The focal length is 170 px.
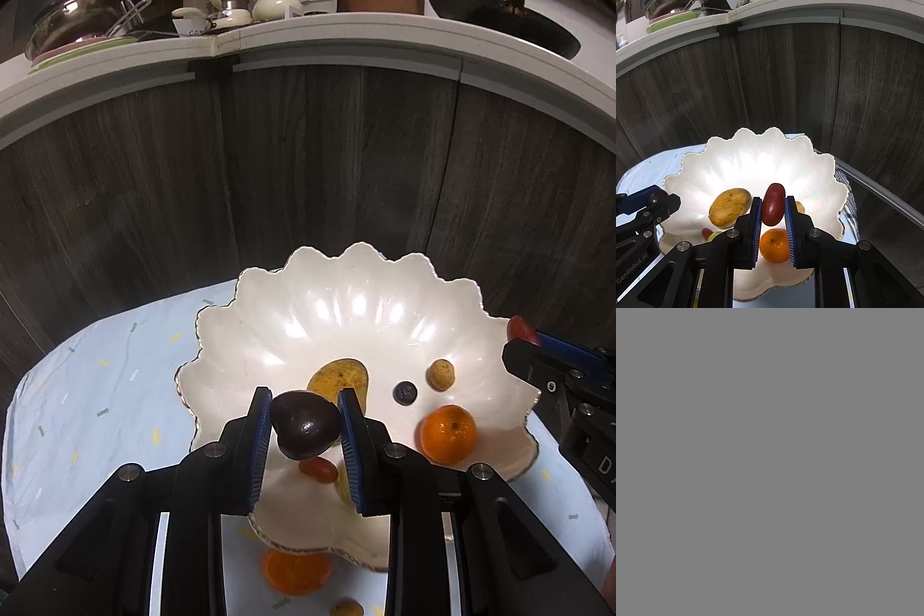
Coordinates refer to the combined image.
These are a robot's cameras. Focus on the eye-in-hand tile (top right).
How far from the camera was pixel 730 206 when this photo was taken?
228mm

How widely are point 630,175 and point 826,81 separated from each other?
1.835 ft

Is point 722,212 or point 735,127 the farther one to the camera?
point 735,127

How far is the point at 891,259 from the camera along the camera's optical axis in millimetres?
349

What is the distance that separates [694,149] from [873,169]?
0.44 m

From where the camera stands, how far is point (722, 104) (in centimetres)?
56.6

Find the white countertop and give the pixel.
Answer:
(797, 0)

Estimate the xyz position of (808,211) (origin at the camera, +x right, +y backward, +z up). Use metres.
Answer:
(0.058, -0.237, -0.088)

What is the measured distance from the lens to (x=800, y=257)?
6.1 cm

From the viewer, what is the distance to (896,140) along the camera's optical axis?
0.23 meters

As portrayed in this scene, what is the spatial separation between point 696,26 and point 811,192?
525 millimetres

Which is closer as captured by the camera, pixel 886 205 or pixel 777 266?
pixel 777 266

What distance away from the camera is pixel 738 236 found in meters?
0.07

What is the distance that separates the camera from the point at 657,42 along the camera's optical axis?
29.0cm

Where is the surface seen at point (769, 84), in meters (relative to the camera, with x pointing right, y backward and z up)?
(-0.003, -0.448, 0.202)

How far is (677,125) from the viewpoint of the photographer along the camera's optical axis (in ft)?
1.58

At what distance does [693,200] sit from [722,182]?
2.66 inches

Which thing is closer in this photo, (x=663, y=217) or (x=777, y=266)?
(x=663, y=217)
